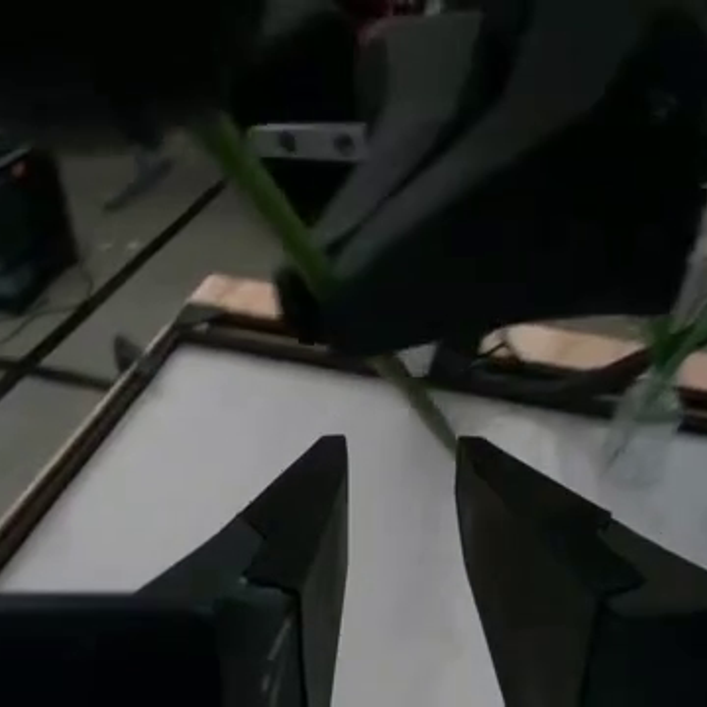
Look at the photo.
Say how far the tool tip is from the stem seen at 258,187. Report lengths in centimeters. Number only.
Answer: 5.3
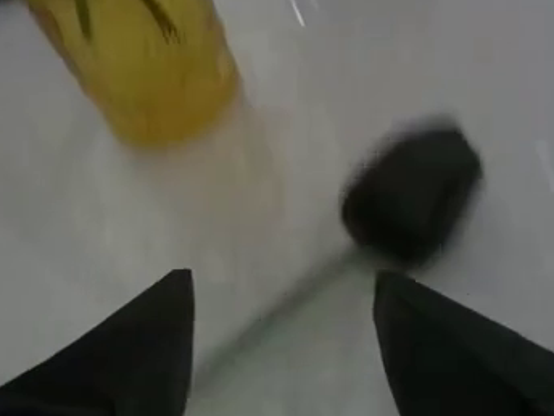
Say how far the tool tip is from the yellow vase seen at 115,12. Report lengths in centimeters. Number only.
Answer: 11.6
